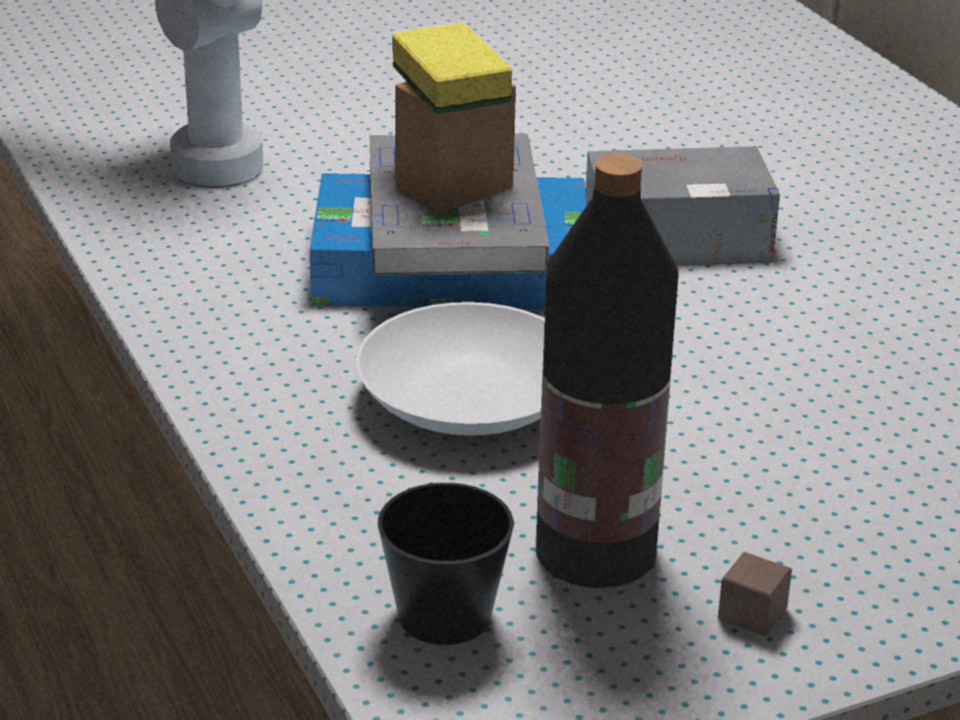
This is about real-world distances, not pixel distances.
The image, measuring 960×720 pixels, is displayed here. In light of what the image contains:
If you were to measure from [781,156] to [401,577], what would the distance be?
0.83 meters

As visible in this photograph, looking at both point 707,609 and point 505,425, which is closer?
point 707,609

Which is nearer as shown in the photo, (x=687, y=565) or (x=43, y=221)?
(x=687, y=565)

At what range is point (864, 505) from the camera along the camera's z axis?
1.53m

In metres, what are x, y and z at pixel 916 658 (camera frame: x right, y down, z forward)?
(0.295, 0.202, 1.382)

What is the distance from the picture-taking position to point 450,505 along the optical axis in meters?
1.41

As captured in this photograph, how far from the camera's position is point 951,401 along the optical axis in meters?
1.65

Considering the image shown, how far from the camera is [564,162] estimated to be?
200.7 cm

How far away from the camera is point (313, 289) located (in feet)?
5.76

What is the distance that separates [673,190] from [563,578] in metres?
0.49

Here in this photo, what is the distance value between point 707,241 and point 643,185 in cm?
7.7

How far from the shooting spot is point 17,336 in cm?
351.0

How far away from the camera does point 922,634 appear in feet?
4.61

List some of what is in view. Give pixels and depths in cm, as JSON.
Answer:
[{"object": "box", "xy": [706, 202], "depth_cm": 180.3}, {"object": "sponge", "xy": [451, 68], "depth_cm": 168.0}]

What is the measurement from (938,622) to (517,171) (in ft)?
1.96

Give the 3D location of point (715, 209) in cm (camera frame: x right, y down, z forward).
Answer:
(20.8, -13.3, 180.8)

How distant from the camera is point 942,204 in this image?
194.5cm

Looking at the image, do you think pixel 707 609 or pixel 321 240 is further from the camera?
pixel 321 240
